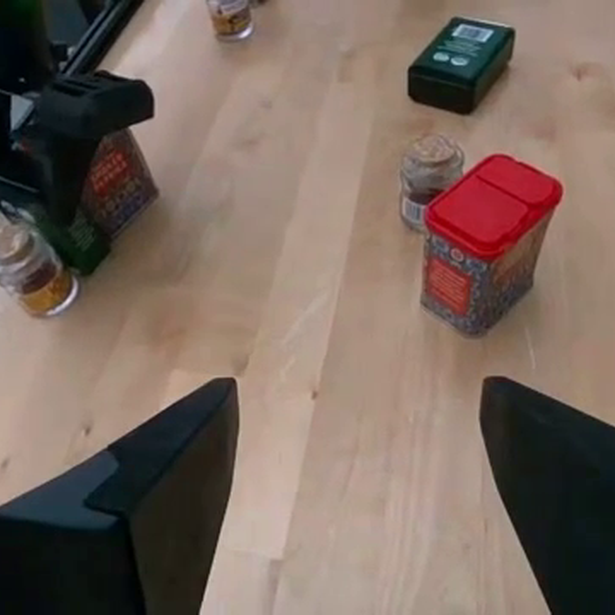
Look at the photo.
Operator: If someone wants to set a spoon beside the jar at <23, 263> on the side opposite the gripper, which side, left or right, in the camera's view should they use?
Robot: Left.
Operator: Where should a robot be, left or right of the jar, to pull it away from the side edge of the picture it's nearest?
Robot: Right.
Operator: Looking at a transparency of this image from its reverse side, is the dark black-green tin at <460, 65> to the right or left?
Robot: Left.
